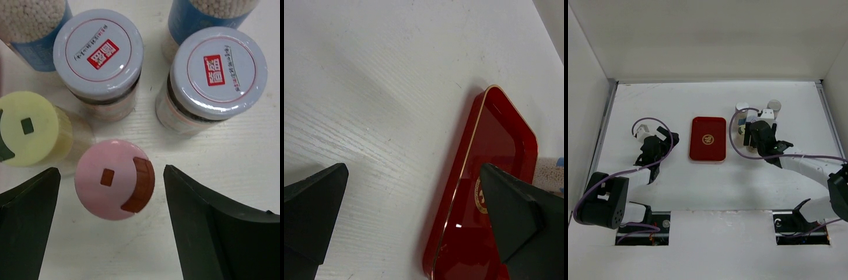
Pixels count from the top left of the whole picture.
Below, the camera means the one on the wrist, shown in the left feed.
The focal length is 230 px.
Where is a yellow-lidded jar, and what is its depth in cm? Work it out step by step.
Position in the image: (24, 129)
Endpoints: (31, 92), (34, 164)
Size in the image = √((34 - 31)² + (164 - 92)²) = 72 px
Physical size ≈ 4.3 cm
Depth = focal length × physical size / size in the image = 230 × 4.3 / 72 = 13.7 cm
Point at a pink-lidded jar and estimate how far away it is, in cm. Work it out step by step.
Position in the image: (114, 180)
Endpoints: (114, 139), (114, 220)
Size in the image = 220 - 139 = 81 px
Physical size ≈ 4.5 cm
Depth = focal length × physical size / size in the image = 230 × 4.5 / 81 = 12.8 cm
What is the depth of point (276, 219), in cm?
6.1
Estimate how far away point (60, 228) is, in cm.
23.2
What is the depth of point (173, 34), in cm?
20.2
